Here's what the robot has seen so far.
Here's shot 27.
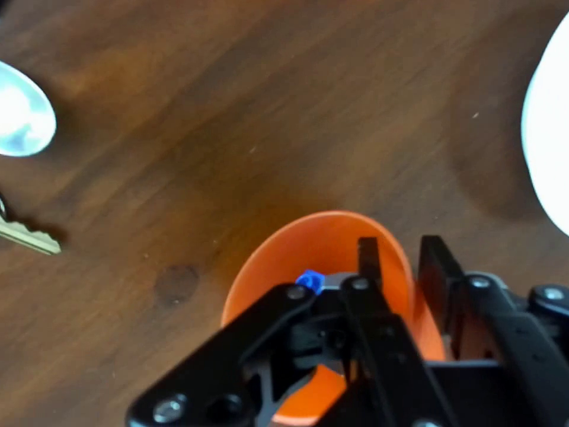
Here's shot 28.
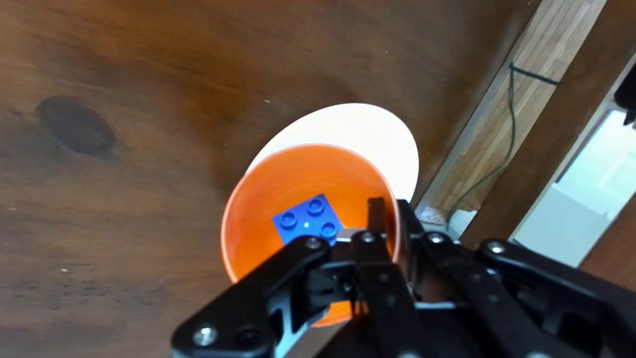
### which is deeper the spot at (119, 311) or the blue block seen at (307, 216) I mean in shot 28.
The spot at (119, 311)

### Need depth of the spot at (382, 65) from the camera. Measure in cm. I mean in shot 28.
Around 24.6cm

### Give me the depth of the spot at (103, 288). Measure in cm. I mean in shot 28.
Around 24.0cm

